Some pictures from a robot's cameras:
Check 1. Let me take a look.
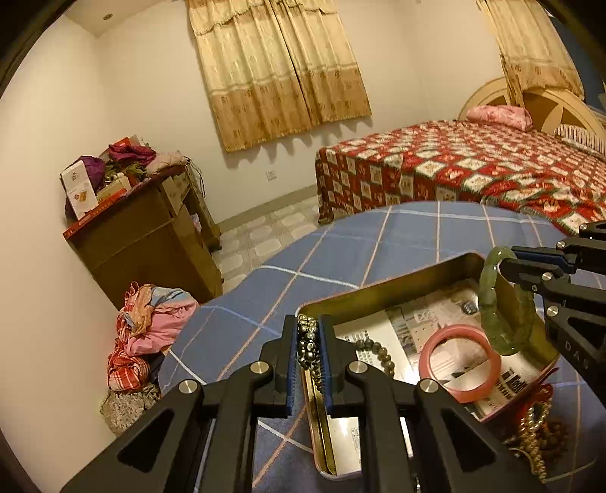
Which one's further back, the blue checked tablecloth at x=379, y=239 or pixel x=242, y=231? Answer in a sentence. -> Between the blue checked tablecloth at x=379, y=239 and pixel x=242, y=231, the object deeper in the scene is pixel x=242, y=231.
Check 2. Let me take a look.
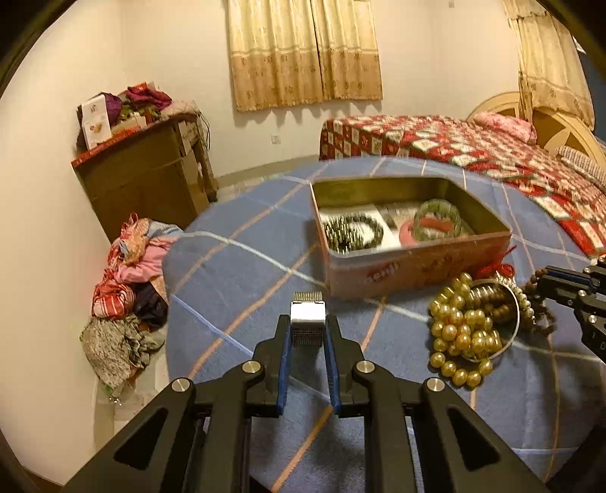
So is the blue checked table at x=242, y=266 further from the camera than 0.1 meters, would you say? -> yes
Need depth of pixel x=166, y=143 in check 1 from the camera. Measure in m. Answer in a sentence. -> The distance from the camera to pixel x=166, y=143 in check 1 is 1.63 meters.
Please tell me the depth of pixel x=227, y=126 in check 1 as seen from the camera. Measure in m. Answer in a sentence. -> Seen from the camera, pixel x=227, y=126 in check 1 lies at a depth of 1.72 meters.
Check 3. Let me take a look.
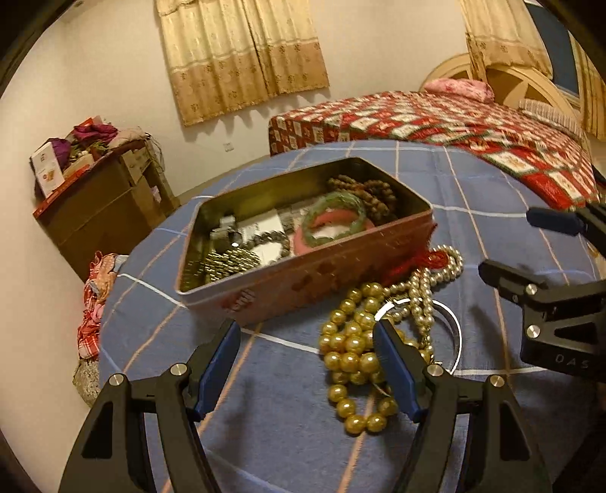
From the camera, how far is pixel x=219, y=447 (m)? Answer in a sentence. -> From where the picture was taken, pixel x=219, y=447 is about 0.10 meters away.
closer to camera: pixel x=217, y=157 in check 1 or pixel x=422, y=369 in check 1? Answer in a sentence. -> The nearer to the camera, of pixel x=217, y=157 in check 1 and pixel x=422, y=369 in check 1, is pixel x=422, y=369 in check 1.
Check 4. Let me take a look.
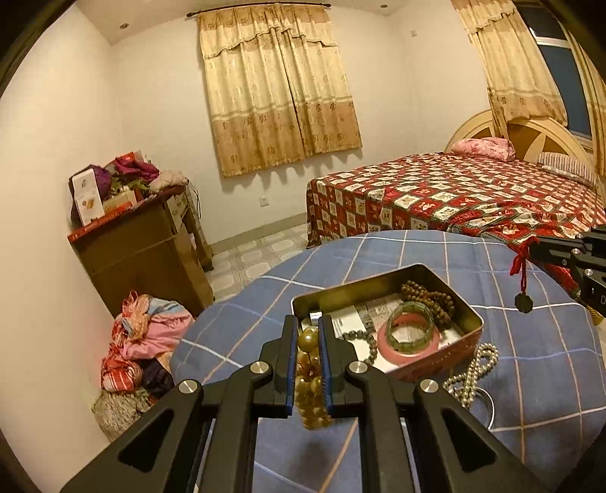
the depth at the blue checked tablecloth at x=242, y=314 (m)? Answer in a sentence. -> The estimated depth of the blue checked tablecloth at x=242, y=314 from the camera is 0.36 meters.
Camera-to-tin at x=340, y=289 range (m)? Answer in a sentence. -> The depth of the tin at x=340, y=289 is 0.32 meters.
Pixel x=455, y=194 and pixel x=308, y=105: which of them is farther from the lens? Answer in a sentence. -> Comparing pixel x=455, y=194 with pixel x=308, y=105, the object at greater depth is pixel x=308, y=105.
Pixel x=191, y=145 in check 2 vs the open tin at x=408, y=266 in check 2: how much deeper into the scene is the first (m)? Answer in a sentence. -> The depth gap between the open tin at x=408, y=266 in check 2 and the farther pixel x=191, y=145 in check 2 is 1.14 meters.
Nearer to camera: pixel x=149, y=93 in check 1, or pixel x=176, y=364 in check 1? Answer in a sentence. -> Of pixel x=149, y=93 in check 1 and pixel x=176, y=364 in check 1, the camera is closer to pixel x=176, y=364 in check 1.
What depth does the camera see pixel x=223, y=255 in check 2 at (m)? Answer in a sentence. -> From where the picture was taken, pixel x=223, y=255 in check 2 is about 0.24 meters away.
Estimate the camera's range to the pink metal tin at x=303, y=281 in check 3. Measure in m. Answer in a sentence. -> From the lens, the pink metal tin at x=303, y=281 in check 3 is about 0.16 meters away.
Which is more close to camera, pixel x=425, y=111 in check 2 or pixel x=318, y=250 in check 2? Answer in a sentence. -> Between pixel x=425, y=111 in check 2 and pixel x=318, y=250 in check 2, the one more in the foreground is pixel x=318, y=250 in check 2.
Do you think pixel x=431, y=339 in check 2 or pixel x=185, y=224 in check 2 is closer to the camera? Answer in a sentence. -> Checking pixel x=431, y=339 in check 2 against pixel x=185, y=224 in check 2, the one with less depth is pixel x=431, y=339 in check 2.
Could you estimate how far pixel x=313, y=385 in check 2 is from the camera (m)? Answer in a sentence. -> Relative to the camera, pixel x=313, y=385 in check 2 sits at a depth of 0.13 meters.
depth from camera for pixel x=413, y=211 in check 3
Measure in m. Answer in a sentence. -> The estimated depth of pixel x=413, y=211 in check 3 from the camera is 0.19 meters.
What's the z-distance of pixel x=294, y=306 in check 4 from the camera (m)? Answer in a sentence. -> Pixel x=294, y=306 in check 4 sits 0.31 meters from the camera.
